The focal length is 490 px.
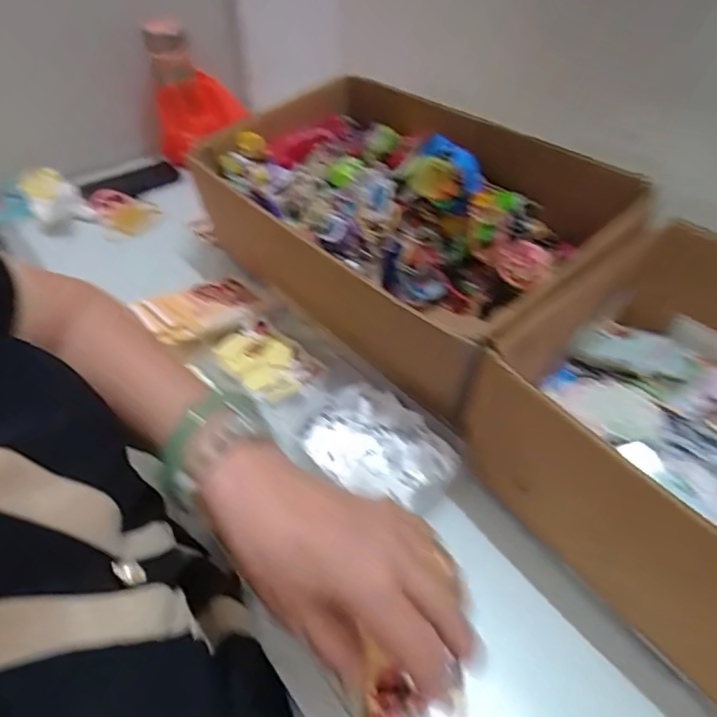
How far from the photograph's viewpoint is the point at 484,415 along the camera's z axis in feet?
1.266

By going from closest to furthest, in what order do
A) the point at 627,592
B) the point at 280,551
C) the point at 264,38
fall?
the point at 280,551 < the point at 627,592 < the point at 264,38

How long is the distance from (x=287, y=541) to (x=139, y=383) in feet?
0.480

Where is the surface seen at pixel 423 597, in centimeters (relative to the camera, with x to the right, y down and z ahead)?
(3.2, 11.9, 24.6)

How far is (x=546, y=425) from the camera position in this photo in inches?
13.30

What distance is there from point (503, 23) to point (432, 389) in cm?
31.2

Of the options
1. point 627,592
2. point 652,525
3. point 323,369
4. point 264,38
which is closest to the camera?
point 652,525

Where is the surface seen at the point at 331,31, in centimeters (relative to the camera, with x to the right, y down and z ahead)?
(-4.2, -50.5, 76.4)

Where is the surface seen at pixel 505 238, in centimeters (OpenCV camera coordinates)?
(16.7, -13.7, 56.1)

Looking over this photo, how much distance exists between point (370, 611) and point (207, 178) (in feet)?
1.628

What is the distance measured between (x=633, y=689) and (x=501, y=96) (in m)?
0.539

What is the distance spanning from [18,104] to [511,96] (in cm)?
78.9

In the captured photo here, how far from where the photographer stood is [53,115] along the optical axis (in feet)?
2.691

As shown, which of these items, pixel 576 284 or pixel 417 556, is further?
pixel 576 284

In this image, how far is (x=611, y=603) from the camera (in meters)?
0.362

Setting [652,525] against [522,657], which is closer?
[652,525]

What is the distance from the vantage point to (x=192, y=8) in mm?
863

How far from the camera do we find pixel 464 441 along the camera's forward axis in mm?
417

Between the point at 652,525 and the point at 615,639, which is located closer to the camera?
the point at 652,525

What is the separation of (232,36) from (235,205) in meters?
0.515

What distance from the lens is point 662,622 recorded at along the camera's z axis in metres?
0.332

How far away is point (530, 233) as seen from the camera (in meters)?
0.571

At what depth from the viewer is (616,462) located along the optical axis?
30.1 centimetres
